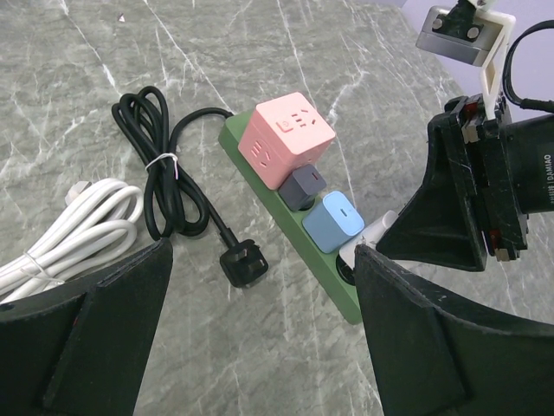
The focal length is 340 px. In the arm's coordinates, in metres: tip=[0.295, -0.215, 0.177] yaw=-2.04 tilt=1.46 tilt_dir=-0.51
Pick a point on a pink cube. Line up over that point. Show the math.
Pink cube: pixel (286, 138)
Going straight down, the gripper lands at: (193, 330)
Gap right in the picture ≈ 0.040 m
Gap up in the picture ≈ 0.145 m
Picture right, in the arm's axes = (cos(yaw), sin(yaw)) = (cos(-2.04), sin(-2.04)) = (-0.452, -0.892)
Picture up, in the arm's axes = (-sin(yaw), cos(yaw)) = (0.892, -0.452)
Move = gap right · picture right + gap up · picture up = 0.040 · (-0.452, -0.892) + 0.145 · (0.892, -0.452) = (0.111, -0.101) m
New position = tip + move = (0.295, -0.215) + (0.111, -0.101) = (0.406, -0.316) m
Length of the move = √(0.111² + (-0.101)²) = 0.150 m
Lined up before moving (within 0.02 m)? 0.150 ≥ 0.02, so no
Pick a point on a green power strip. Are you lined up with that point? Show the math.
Green power strip: pixel (322, 263)
Going straight down, the gripper lands at: (193, 330)
Gap right in the picture ≈ 0.109 m
Gap up in the picture ≈ 0.069 m
Picture right, in the arm's axes = (cos(yaw), sin(yaw)) = (cos(-2.04), sin(-2.04)) = (-0.452, -0.892)
Picture up, in the arm's axes = (-sin(yaw), cos(yaw)) = (0.892, -0.452)
Move = gap right · picture right + gap up · picture up = 0.109 · (-0.452, -0.892) + 0.069 · (0.892, -0.452) = (0.012, -0.128) m
New position = tip + move = (0.295, -0.215) + (0.012, -0.128) = (0.307, -0.343) m
Length of the move = √(0.012² + (-0.128)²) = 0.129 m
Lined up (within 0.02 m)? 0.129 ≥ 0.02, so no
